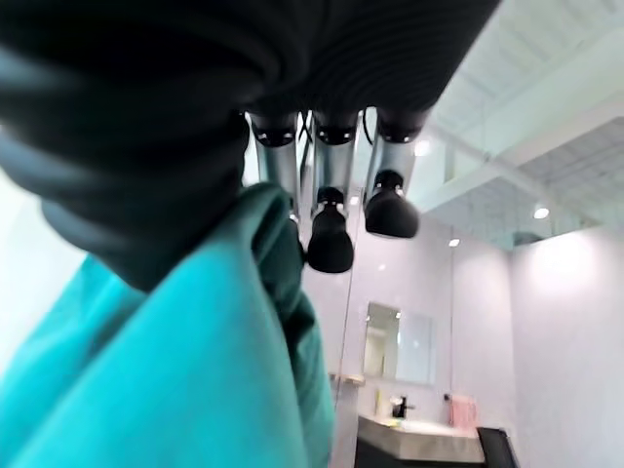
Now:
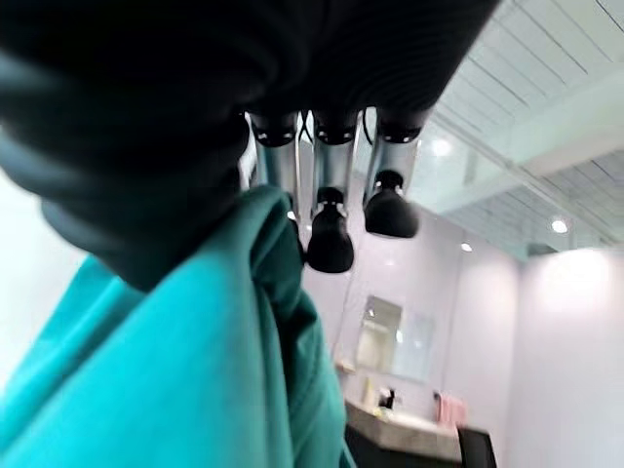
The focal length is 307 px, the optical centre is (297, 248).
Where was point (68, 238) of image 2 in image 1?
on the gripper
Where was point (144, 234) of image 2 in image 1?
on the gripper
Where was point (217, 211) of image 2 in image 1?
on the gripper
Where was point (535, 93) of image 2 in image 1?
[504, 86]
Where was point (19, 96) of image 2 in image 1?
on the gripper
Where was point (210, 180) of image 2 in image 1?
on the gripper
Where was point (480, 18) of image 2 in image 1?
on the gripper
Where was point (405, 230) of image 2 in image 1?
on the gripper
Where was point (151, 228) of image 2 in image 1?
on the gripper
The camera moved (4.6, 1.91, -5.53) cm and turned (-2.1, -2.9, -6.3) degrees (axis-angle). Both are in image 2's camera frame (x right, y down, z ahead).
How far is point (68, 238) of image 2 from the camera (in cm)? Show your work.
In image 1: it moves with the camera, so can't triangulate
Depth by eye ≈ 6.7 cm
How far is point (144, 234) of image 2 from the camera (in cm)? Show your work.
In image 1: it moves with the camera, so can't triangulate
Depth by eye ≈ 6.7 cm
